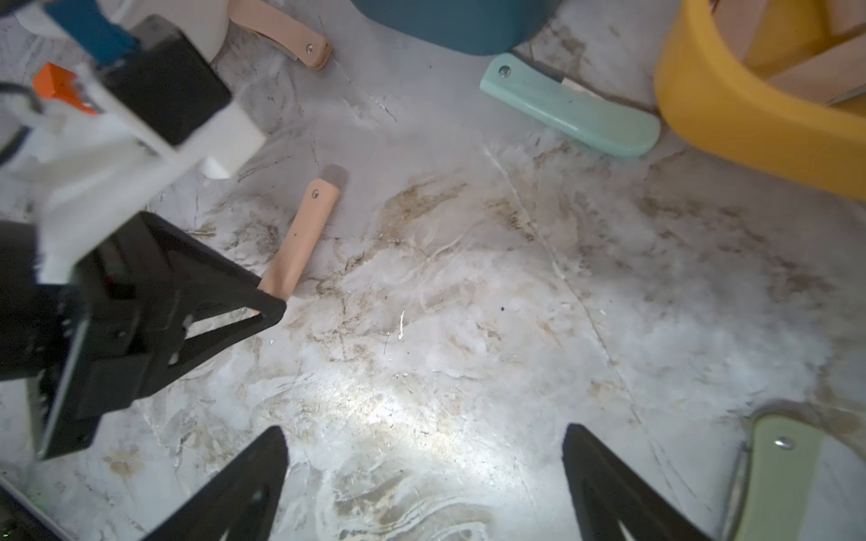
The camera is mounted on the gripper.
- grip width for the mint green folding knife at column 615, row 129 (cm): 2.6
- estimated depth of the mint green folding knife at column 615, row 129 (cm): 15.6
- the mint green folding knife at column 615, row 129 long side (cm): 9.6
